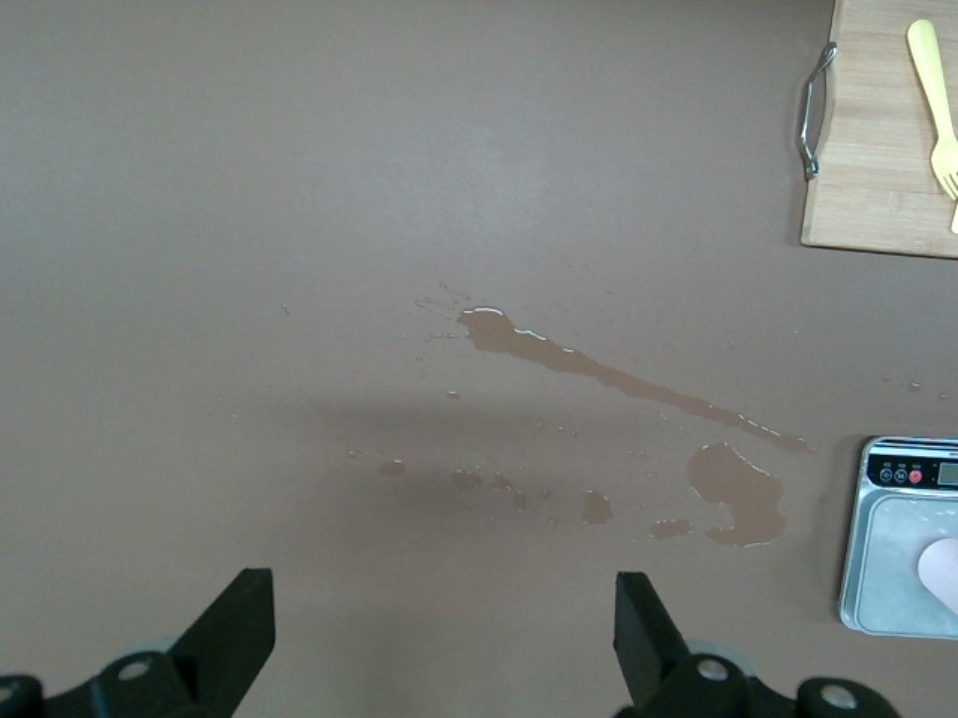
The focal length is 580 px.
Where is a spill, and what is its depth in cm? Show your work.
Position in the image: (723, 477)
Edge pixels: (713, 502), (779, 480)
Span in the image = √((779 - 713)² + (502 - 480)²) = 70 px
Real span ≈ 6.9 cm
Depth = focal length × real span / span in the image = 580 × 6.9 / 70 = 57.2 cm
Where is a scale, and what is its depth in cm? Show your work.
Position in the image: (906, 501)
Edge pixels: (898, 437), (898, 634)
Span in the image = 634 - 437 = 197 px
Real span ≈ 19.6 cm
Depth = focal length × real span / span in the image = 580 × 19.6 / 197 = 57.7 cm
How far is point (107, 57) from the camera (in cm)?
52.0
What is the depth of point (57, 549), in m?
0.588
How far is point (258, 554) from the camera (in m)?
0.590
